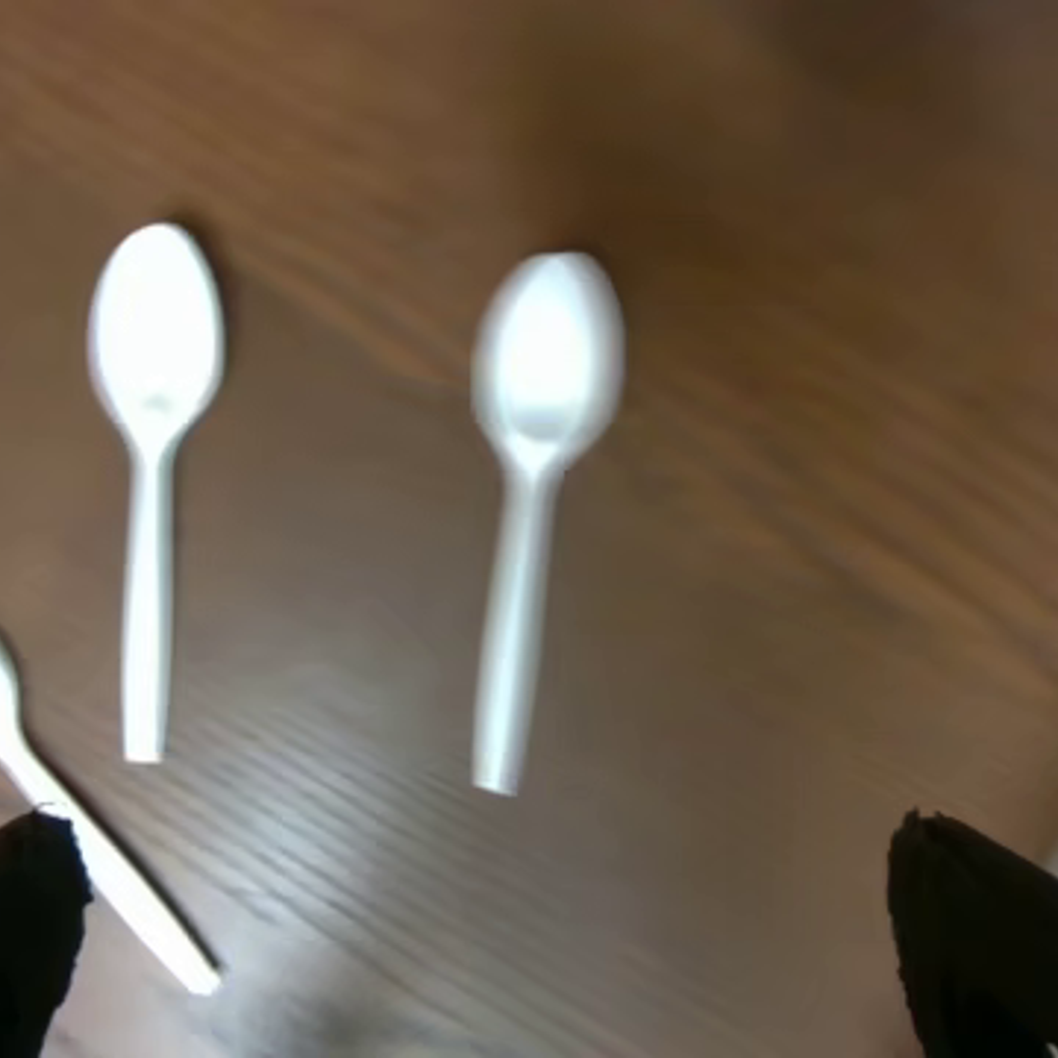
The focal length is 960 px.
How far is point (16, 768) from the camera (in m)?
0.310
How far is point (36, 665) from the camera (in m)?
0.310
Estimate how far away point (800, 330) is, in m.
0.300
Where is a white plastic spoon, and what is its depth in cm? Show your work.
Pixel: (551, 321)
Opposite edges: (489, 788), (565, 252)
Span in the image = √((565 − 489)² + (788 − 252)²) = 541 px
True span ≈ 17.1 cm
Depth = focal length × true span ÷ span in the image = 960 × 17.1 ÷ 541 = 30.3 cm
